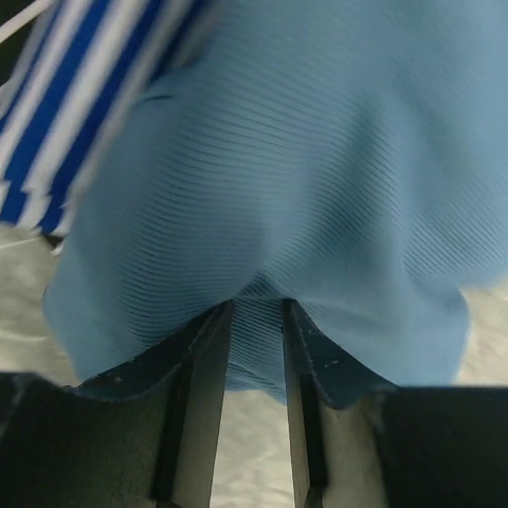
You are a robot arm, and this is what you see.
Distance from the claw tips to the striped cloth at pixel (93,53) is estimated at 4 inches.
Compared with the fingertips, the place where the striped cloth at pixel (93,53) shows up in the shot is higher.
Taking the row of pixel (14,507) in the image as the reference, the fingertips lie above it.
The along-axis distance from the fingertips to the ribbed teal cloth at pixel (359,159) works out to 1 inch.
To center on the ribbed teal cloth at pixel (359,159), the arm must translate right.
